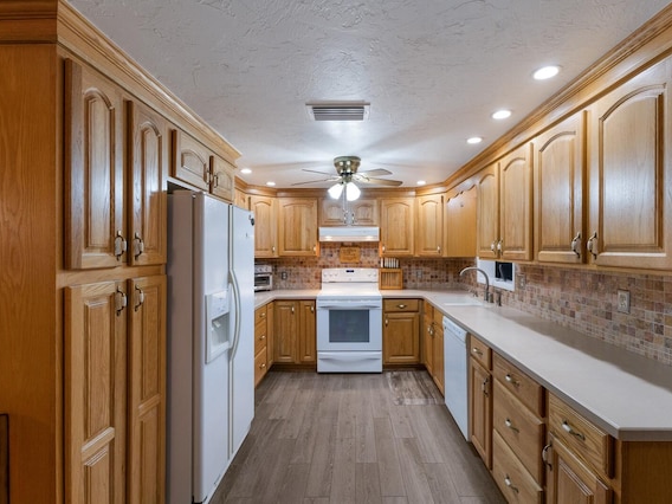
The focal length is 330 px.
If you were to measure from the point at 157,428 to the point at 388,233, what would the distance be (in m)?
3.04

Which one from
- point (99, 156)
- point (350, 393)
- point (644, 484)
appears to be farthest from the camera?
point (350, 393)

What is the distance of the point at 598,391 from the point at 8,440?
2.05 meters

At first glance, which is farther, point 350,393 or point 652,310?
point 350,393

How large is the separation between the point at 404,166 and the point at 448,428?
226 centimetres

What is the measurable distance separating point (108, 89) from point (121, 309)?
0.89m

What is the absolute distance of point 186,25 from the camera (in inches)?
47.8

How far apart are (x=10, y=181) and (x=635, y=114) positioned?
7.35 feet

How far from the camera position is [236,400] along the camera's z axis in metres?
2.20

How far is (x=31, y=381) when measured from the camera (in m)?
1.17

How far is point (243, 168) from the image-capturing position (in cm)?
319

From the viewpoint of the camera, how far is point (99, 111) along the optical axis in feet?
4.36

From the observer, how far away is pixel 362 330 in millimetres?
3749

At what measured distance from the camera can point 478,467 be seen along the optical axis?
2.10m

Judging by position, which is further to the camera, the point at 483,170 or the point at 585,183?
the point at 483,170

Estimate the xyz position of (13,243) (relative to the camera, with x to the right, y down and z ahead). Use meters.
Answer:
(-1.08, -0.03, 1.17)

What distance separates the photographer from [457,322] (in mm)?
2397

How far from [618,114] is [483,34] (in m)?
0.64

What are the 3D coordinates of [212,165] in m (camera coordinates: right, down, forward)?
(-0.84, -0.60, 2.34)

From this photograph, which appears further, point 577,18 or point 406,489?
point 406,489

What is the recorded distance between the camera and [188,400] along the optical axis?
1790 millimetres

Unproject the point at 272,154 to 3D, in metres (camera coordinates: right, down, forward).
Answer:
(-0.51, -0.79, 2.73)

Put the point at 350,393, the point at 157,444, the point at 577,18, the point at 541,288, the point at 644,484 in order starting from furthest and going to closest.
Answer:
the point at 350,393 → the point at 541,288 → the point at 157,444 → the point at 577,18 → the point at 644,484
